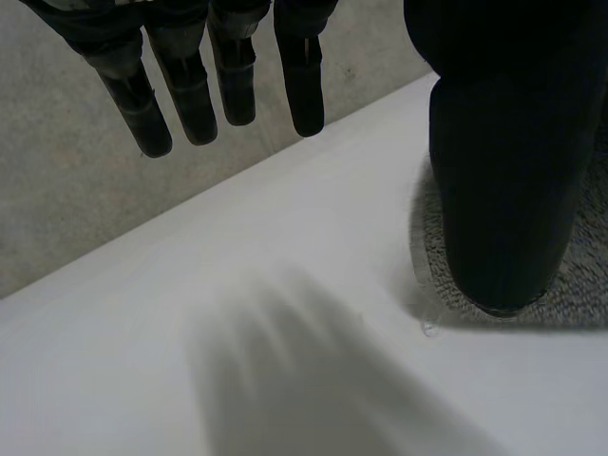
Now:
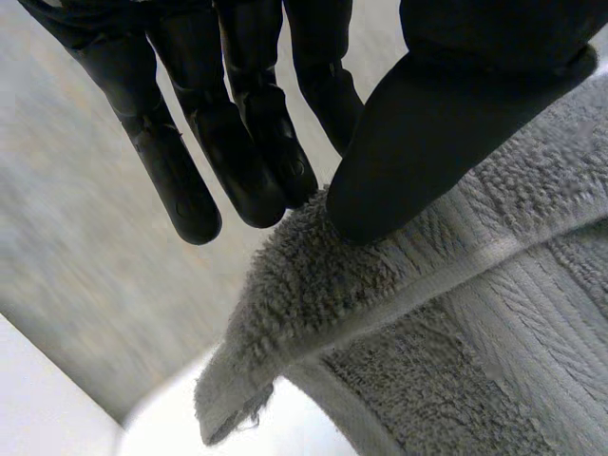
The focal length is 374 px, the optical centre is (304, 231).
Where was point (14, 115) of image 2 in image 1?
out of view
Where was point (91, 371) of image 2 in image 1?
out of view
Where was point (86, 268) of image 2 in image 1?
out of view
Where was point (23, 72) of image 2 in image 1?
out of view
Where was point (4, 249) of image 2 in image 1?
out of view
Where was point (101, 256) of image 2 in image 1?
out of view
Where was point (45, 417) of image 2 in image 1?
out of view
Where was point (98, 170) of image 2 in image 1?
out of view
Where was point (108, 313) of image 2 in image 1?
out of view
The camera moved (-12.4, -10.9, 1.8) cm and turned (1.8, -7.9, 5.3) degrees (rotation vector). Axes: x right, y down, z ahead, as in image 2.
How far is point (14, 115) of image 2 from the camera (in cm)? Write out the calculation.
Match in image 1: out of view, so can't triangulate
Depth by eye ~ 48.5 cm
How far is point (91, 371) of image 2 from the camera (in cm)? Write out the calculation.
Match in image 1: out of view, so can't triangulate
Depth by eye ~ 58.0 cm
